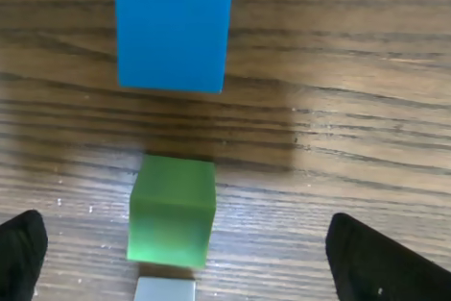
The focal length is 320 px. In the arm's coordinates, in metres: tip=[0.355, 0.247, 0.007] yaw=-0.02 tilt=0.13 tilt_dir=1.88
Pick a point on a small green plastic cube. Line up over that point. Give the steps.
Small green plastic cube: pixel (172, 213)
Going straight down, the gripper lands at: (185, 227)
Offset right in the picture ~ -0.004 m
Offset up in the picture ~ 0.007 m
Picture right, in the arm's axes = (cos(yaw), sin(yaw)) = (cos(-0.02), sin(-0.02)) = (1.000, -0.020)
Picture up, in the arm's axes = (-sin(yaw), cos(yaw)) = (0.020, 1.000)
Move = offset right * picture right + offset up * picture up = -0.004 * (1.000, -0.020) + 0.007 * (0.020, 1.000) = (-0.004, 0.007) m
Goal = tip + move = (0.355, 0.247) + (-0.004, 0.007) = (0.351, 0.254) m
Length of the move = sqrt((-0.004)**2 + 0.007**2) = 0.008 m
Lined up before the move (within 0.02 m)? 0.008 < 0.02, so yes
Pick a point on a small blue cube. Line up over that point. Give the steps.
Small blue cube: pixel (172, 8)
Going straight down, the gripper lands at: (185, 227)
Offset right in the picture ~ -0.004 m
Offset up in the picture ~ 0.064 m
Picture right, in the arm's axes = (cos(yaw), sin(yaw)) = (cos(-0.02), sin(-0.02)) = (1.000, -0.020)
Picture up, in the arm's axes = (-sin(yaw), cos(yaw)) = (0.020, 1.000)
Move = offset right * picture right + offset up * picture up = -0.004 * (1.000, -0.020) + 0.064 * (0.020, 1.000) = (-0.003, 0.064) m
Goal = tip + move = (0.355, 0.247) + (-0.003, 0.064) = (0.352, 0.311) m
Length of the move = sqrt((-0.003)**2 + 0.064**2) = 0.064 m
Lined up before the move (within 0.02 m)? 0.064 >= 0.02, so no
